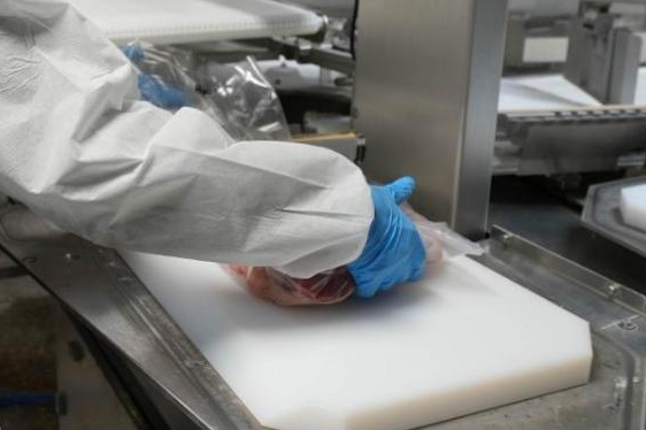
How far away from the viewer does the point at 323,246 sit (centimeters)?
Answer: 68.5
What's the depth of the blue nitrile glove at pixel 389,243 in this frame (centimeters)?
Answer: 73.0
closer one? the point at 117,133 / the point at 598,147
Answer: point at 117,133
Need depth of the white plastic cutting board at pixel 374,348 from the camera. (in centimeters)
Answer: 68.0
